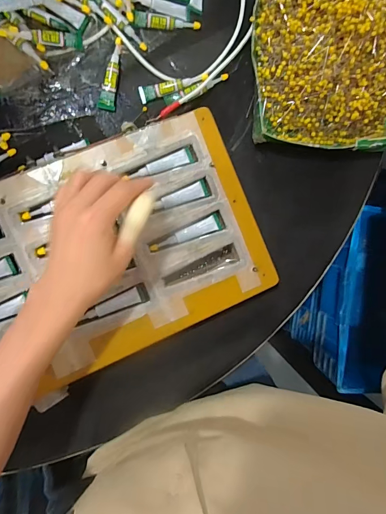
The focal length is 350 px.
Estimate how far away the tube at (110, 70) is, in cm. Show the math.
Opposite edges: (116, 37), (108, 111)
Physical span ≈ 9.0 cm
Span in the image = √((116 - 108)² + (111 - 37)²) = 74 px
Depth = focal length × physical span / span in the image = 350 × 9.0 / 74 = 42.6 cm
